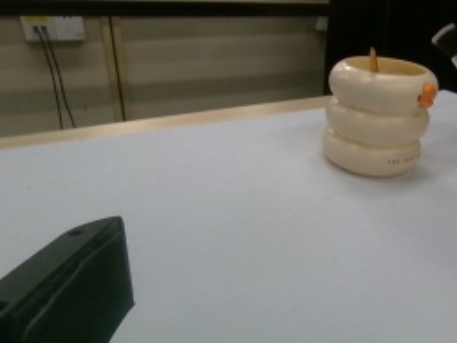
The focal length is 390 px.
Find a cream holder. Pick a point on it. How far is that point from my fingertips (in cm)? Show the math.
Where the fingertips would meet: pixel (312, 230), depth ≈ 11.4 cm
Cream holder: pixel (378, 118), depth ≈ 35.6 cm
Forward = object depth − fingertip depth = 35.6 − 11.4 = 24.2 cm
Right of the fingertips ≈ 8.1 cm
Down from the fingertips ≈ -8.6 cm
Total distance = √(forward² + right² + down²) = √(24.2² + 8.1² + (-8.6)²) = 26.9 cm
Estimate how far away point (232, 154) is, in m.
0.413
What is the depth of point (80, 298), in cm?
7.0
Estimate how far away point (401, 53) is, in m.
1.398
